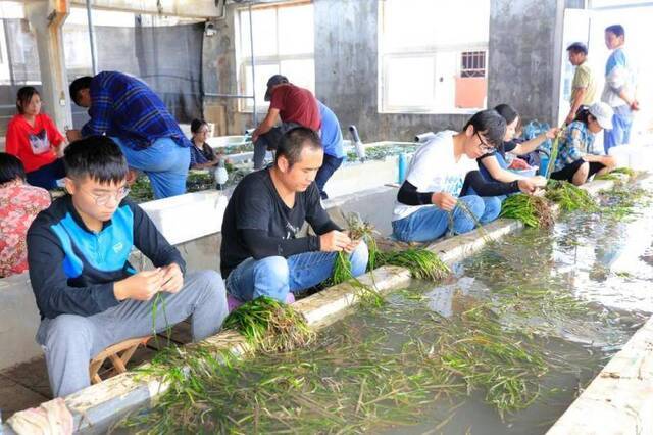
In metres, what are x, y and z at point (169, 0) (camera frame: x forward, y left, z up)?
(12.27, 3.22, 4.46)

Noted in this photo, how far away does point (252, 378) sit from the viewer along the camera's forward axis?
2.45m

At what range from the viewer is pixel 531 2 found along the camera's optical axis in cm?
1139

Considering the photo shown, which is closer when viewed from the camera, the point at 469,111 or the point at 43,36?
the point at 43,36

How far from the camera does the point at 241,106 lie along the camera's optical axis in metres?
15.7

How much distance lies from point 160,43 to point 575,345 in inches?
505

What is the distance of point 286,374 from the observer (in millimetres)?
2420

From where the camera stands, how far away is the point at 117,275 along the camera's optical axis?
2.63 metres

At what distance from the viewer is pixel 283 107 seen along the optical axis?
580 centimetres

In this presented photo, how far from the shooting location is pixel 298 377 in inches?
95.7

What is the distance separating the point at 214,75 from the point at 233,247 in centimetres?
1310

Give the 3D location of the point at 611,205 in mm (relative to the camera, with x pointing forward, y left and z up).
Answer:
(5668, -2713, 112)

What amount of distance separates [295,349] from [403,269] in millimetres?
1149

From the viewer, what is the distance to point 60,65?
34.4 feet

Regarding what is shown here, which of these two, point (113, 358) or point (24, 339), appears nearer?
point (113, 358)

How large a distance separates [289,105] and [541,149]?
3364 millimetres

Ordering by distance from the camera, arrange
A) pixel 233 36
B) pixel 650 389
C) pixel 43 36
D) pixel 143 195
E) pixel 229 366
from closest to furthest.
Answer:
pixel 650 389 → pixel 229 366 → pixel 143 195 → pixel 43 36 → pixel 233 36

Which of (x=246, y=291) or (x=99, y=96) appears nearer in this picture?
(x=246, y=291)

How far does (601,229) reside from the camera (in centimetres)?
488

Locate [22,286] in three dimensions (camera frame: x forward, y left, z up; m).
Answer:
(3.41, 1.74, -0.39)

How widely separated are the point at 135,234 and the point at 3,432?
108 cm

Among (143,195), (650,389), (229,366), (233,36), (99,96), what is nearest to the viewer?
(650,389)

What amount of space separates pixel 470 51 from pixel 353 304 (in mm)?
10471
